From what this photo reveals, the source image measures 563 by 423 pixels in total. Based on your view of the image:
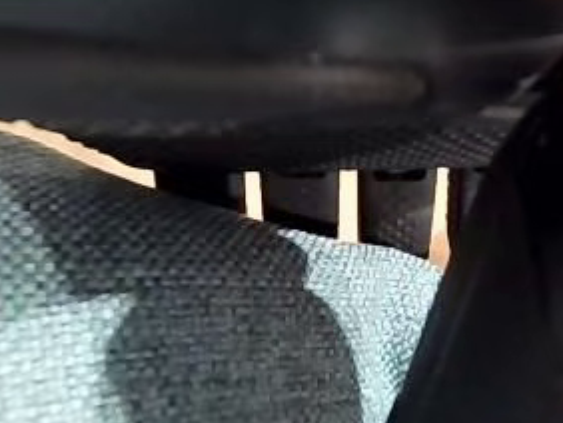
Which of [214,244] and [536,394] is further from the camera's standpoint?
[214,244]

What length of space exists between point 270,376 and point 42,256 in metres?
0.034

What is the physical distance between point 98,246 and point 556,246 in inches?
2.28

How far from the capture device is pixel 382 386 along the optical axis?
9.3 centimetres

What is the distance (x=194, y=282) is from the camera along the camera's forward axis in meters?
0.084

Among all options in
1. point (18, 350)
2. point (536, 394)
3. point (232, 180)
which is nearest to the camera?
point (536, 394)

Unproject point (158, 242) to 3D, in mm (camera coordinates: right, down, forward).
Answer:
(-17, 4, 85)

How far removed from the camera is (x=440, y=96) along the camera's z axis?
0.063 metres

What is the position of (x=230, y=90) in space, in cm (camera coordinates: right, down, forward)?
(-0.5, -1.3, 6.5)

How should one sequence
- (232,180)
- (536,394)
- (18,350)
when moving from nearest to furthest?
(536,394), (18,350), (232,180)

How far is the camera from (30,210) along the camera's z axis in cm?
8.4

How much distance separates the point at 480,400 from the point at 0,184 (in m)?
0.067

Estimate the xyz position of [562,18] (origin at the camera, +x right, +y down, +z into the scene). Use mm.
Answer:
(24, -17, 51)

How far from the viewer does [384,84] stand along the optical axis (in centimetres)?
6.2

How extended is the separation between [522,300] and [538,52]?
2.3 cm

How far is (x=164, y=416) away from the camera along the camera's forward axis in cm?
7.9

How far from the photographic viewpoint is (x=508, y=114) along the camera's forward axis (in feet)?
0.223

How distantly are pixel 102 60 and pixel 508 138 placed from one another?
43mm

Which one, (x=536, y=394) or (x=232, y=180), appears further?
(x=232, y=180)

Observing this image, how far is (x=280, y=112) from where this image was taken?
0.224ft

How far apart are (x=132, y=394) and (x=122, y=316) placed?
10mm

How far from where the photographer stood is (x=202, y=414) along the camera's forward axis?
8.0 centimetres

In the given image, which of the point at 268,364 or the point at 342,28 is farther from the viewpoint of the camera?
the point at 268,364
